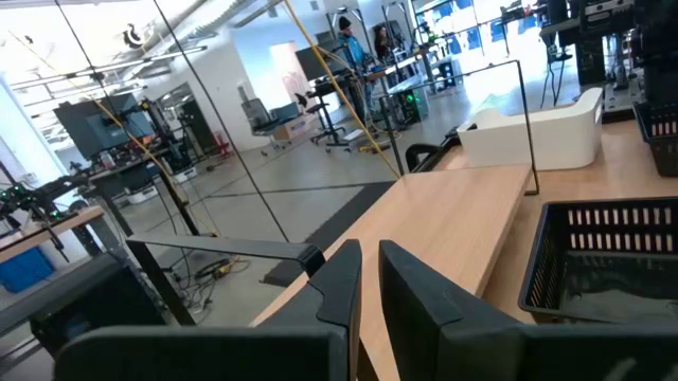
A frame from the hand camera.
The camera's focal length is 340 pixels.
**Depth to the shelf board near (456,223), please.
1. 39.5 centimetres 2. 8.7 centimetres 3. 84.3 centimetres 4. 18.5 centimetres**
1

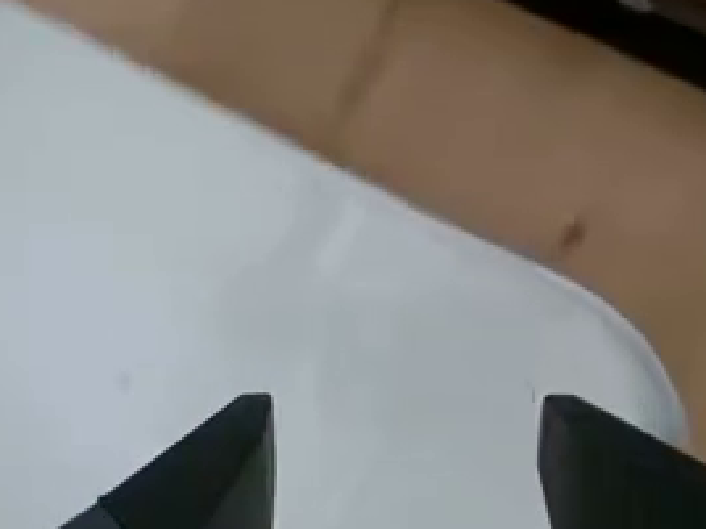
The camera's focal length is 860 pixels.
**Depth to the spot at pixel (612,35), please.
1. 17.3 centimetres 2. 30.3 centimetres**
1

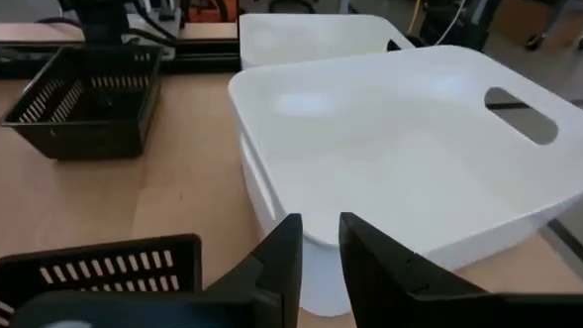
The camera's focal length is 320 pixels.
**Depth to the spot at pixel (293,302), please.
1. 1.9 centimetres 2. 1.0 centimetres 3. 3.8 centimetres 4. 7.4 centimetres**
4

